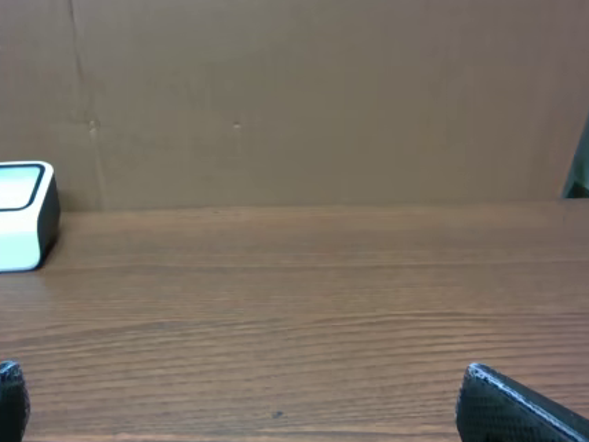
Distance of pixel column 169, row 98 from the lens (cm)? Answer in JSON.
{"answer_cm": 57.0}
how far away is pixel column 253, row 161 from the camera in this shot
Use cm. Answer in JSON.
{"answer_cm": 62.4}
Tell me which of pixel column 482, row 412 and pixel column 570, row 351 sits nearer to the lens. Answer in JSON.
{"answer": "pixel column 482, row 412"}
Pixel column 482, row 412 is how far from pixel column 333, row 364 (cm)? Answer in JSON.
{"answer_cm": 28.3}
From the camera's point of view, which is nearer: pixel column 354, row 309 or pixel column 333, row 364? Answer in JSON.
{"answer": "pixel column 333, row 364"}
